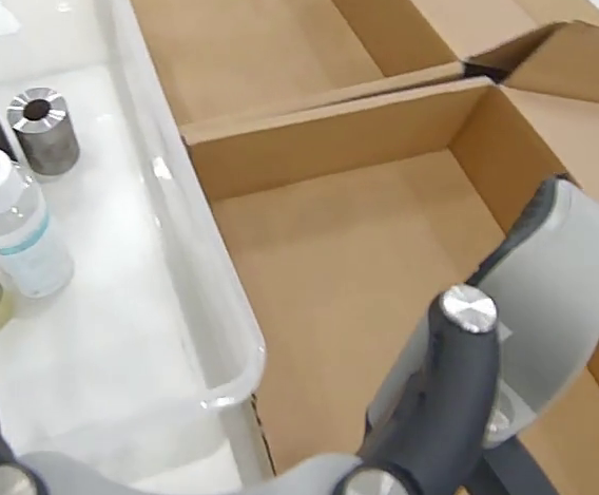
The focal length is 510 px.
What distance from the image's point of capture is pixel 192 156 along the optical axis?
0.294 meters

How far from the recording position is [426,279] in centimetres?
35.0

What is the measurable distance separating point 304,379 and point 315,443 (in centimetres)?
3.3

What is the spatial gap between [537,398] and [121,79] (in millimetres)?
360

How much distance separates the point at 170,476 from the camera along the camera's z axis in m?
0.275

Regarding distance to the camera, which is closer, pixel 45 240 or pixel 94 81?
pixel 45 240

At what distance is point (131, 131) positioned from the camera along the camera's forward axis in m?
0.357

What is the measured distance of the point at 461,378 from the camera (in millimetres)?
83

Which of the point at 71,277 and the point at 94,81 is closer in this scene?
the point at 71,277

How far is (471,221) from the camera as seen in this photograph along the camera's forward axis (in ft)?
1.230

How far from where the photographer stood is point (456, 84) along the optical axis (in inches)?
13.19

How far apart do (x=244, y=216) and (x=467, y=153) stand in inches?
6.75

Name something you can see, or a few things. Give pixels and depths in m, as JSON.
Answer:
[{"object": "small spray bottle", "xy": [13, 220], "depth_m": 0.223}, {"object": "grey metal cylinder", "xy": [45, 131], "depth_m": 0.291}]

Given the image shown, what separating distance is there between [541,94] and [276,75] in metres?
0.195

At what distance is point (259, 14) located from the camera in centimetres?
43.0

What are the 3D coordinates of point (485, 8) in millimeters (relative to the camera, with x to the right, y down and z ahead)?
(166, -210, 443)

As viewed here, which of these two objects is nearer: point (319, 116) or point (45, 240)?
point (45, 240)

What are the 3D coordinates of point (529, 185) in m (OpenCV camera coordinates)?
(0.147, -0.041, 0.344)
